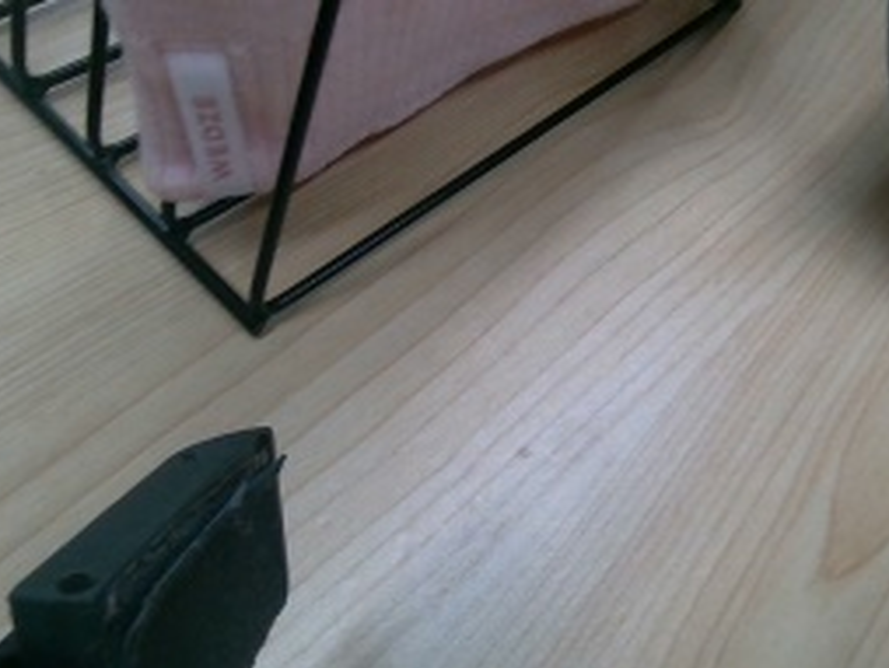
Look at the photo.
(1) Tell me the distance from the viewpoint to the small white label.
Solution: 13.8 centimeters
(2) will need to grip the small white label, how wide is it
Solution: 1.1 centimeters
